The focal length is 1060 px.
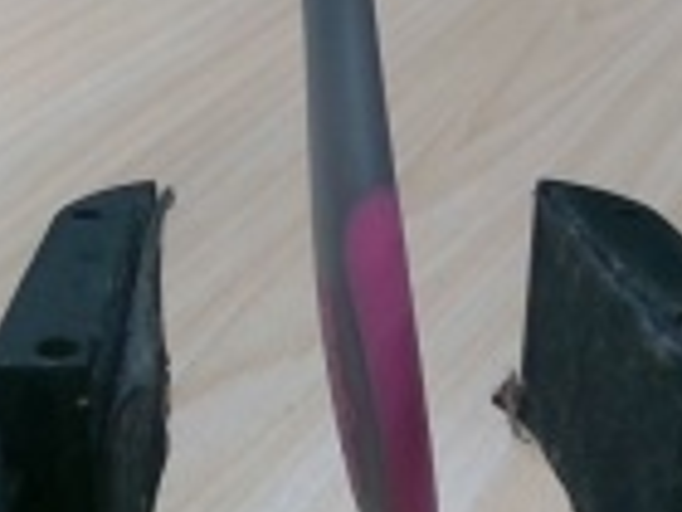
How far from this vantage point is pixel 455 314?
10.43 inches

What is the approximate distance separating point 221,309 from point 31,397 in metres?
0.194

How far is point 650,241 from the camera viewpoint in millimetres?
92

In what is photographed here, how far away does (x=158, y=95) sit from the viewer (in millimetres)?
346

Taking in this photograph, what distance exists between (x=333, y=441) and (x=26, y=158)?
144mm

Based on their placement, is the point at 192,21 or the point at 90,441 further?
the point at 192,21

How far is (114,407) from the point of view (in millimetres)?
77

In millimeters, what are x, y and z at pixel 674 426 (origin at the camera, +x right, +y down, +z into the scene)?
(23, 12, 78)

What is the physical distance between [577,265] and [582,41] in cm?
29.8

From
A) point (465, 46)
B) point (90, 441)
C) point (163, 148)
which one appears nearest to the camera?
point (90, 441)

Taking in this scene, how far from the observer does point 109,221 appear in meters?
0.092

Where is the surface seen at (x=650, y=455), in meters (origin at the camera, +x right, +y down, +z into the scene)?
(0.023, 0.015, 0.082)

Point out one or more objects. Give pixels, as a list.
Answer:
- toothbrush handle (348, 95)

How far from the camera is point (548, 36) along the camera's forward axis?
377 millimetres

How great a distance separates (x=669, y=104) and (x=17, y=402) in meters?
0.305

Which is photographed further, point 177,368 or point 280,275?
point 280,275

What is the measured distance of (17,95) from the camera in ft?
1.134

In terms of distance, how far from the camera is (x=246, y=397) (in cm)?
24.2
